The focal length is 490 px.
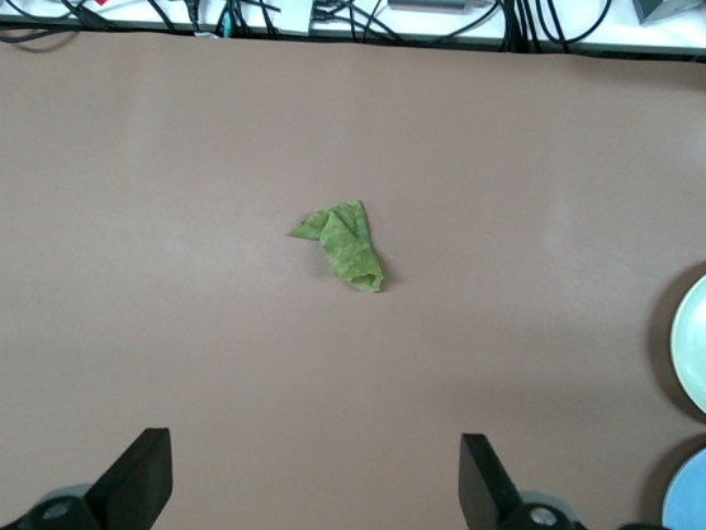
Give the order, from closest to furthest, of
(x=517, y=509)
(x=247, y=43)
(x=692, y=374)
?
(x=517, y=509), (x=692, y=374), (x=247, y=43)

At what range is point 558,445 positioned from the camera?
22.21 inches

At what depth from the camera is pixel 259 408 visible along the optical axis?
586mm

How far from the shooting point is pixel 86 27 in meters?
0.62

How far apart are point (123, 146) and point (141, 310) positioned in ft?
0.68

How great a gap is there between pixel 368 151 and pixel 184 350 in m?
0.33

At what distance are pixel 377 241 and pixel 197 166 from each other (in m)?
0.24

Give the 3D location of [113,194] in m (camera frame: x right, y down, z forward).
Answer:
(-0.300, -0.088, 0.610)

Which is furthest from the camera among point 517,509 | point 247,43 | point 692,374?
point 247,43

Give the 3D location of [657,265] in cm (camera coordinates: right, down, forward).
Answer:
(35.2, 0.1, 56.9)

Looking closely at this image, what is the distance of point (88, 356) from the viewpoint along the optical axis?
0.60 metres

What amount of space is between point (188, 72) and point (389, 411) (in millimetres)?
483

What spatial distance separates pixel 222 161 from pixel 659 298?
54.2 centimetres

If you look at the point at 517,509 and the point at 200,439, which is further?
the point at 200,439

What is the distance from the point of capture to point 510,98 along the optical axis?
58.8 cm

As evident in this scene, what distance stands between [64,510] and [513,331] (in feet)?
1.75

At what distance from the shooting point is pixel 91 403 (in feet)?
1.96

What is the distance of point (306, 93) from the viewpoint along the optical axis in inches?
23.71

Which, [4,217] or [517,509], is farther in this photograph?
[4,217]

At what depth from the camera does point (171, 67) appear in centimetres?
61.4

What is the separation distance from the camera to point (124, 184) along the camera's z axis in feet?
2.00

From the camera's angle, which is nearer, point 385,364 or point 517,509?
point 517,509

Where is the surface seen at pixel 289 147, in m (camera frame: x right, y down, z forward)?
(-0.077, -0.143, 0.600)
